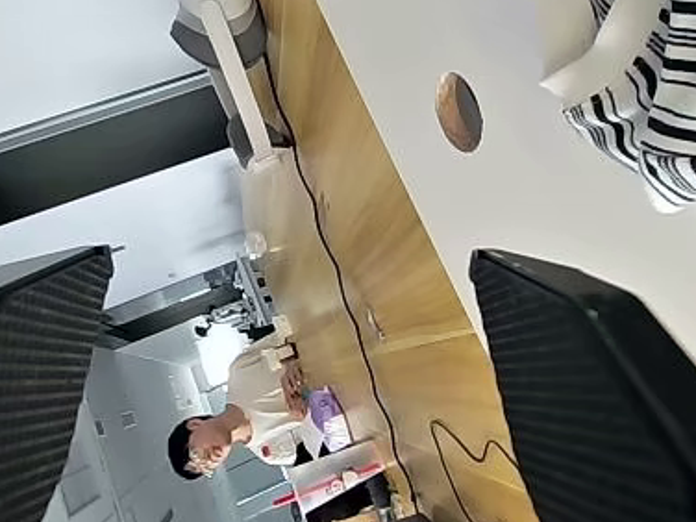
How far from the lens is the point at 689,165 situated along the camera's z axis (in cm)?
17.6

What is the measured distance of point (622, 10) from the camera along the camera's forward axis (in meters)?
0.190

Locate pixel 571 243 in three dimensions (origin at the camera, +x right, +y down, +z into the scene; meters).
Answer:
(0.105, -0.009, 0.274)

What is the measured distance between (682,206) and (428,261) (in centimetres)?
25.7

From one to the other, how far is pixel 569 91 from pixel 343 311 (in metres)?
0.654

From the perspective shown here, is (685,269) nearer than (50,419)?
No

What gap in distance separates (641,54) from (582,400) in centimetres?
16.2

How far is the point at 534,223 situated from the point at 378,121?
0.182m

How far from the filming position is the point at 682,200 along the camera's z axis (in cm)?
20.0

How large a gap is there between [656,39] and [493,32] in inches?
3.75

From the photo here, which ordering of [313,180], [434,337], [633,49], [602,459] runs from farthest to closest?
[313,180] > [434,337] > [633,49] > [602,459]

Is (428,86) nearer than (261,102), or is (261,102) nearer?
(428,86)

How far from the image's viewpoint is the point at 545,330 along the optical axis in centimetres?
8.0

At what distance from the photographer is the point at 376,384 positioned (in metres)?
0.802

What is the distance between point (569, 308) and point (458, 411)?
476 millimetres

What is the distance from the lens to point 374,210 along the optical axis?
0.536 m

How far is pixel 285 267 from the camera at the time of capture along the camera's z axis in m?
1.255

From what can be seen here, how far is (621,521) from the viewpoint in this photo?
0.213ft

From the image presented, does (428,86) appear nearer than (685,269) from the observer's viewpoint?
No

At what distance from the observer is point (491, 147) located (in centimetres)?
30.6

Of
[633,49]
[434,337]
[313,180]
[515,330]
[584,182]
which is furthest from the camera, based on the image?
[313,180]

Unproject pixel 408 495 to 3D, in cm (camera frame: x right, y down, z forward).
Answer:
(8.8, 35.0, 86.7)

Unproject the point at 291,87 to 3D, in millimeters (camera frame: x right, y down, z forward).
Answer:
(-68, -209, 661)
